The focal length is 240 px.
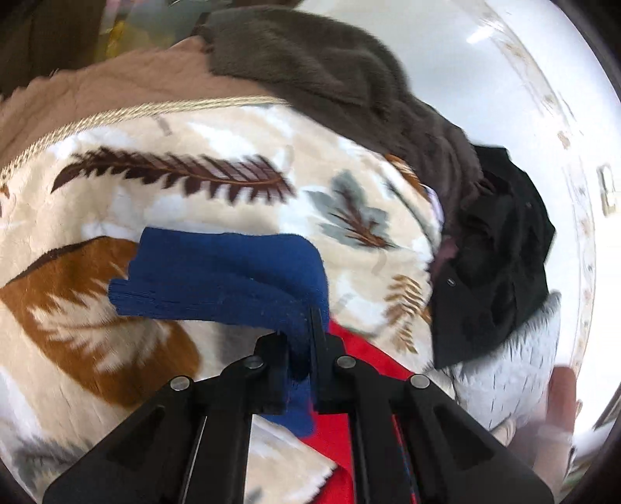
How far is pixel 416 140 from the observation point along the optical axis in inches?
15.66

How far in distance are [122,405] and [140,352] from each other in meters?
0.042

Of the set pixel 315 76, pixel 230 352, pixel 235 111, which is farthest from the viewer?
pixel 315 76

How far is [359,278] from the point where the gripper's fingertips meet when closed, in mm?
174

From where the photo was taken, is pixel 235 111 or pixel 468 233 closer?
pixel 235 111

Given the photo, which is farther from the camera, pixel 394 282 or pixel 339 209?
pixel 394 282

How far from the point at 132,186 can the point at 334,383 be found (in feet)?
0.601

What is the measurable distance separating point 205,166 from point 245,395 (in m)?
0.194

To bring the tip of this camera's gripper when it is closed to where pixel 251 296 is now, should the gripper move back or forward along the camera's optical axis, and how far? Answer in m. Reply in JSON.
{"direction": "back", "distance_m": 0.021}

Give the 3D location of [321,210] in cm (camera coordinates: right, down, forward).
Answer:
(2.7, -5.1, 27.7)

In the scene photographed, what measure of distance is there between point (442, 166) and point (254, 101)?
1.292 ft

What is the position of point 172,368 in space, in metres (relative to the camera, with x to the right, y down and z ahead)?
(-0.085, 0.078, 0.132)

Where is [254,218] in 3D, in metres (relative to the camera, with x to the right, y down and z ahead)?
(-0.041, -0.033, 0.217)

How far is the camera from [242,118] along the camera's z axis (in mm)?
237

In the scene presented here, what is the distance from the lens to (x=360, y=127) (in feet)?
1.121

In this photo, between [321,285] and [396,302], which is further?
[396,302]

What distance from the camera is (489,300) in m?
0.352

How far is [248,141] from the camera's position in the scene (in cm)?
23.5

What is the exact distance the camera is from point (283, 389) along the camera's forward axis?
0.068 m

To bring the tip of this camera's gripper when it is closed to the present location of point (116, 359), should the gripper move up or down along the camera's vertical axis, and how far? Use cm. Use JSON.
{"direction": "down", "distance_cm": 3.2}

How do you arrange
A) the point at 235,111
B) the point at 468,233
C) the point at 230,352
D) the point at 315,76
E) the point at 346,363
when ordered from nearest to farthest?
the point at 346,363 → the point at 230,352 → the point at 235,111 → the point at 315,76 → the point at 468,233

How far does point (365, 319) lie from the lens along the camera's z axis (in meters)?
0.275

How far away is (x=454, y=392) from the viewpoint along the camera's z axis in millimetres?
439

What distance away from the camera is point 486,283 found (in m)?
0.361

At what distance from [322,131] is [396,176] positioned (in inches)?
6.28

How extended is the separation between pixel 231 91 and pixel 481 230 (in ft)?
1.636

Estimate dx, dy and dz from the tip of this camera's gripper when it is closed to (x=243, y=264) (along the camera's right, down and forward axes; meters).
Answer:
(-0.028, -0.029, -0.009)
